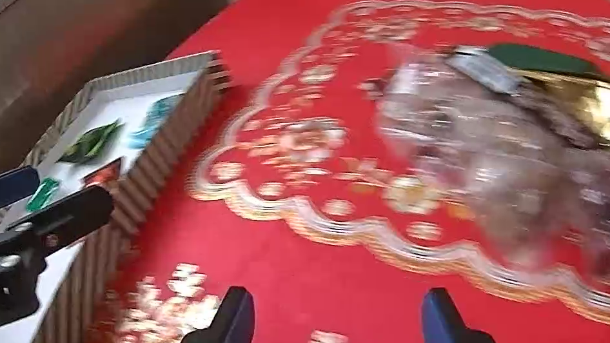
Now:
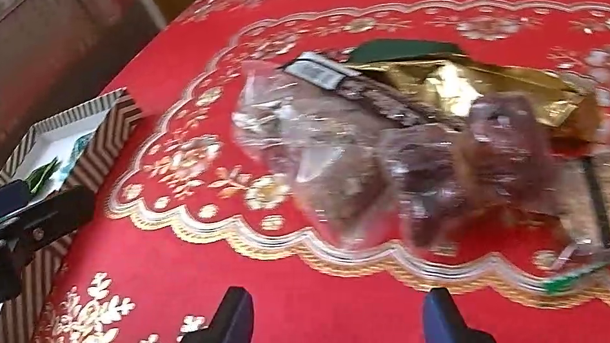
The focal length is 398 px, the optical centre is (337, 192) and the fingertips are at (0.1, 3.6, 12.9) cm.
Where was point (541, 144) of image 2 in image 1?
out of view
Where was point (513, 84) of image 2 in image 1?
out of view
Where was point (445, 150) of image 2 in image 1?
out of view
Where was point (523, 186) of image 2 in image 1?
out of view
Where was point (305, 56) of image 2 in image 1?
[464, 50]
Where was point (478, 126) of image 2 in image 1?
out of view
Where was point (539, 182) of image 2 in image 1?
out of view
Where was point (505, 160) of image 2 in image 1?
out of view
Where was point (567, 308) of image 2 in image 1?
out of view
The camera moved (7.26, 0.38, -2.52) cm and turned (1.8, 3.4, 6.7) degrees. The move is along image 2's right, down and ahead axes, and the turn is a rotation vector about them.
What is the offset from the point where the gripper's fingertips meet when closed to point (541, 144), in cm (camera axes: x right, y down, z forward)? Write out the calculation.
Match in image 1: out of view, so can't triangulate
Depth by eye: about 15.1 cm
Right of the camera: about 8.6 cm
Down from the camera: about -2.0 cm
Offset = (right, down, depth) - fingertips = (8.6, -2.0, 15.1) - (0.1, 3.6, 12.9) = (8.5, -5.6, 2.2) cm
Between the fingers? no
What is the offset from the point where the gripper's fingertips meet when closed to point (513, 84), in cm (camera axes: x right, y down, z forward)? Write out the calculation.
Match in image 1: out of view, so can't triangulate
Depth by eye: about 20.0 cm
Right of the camera: about 9.8 cm
Down from the camera: about -6.0 cm
Offset = (right, down, depth) - fingertips = (9.8, -6.0, 20.0) - (0.1, 3.6, 12.9) = (9.7, -9.6, 7.1) cm
Between the fingers? no
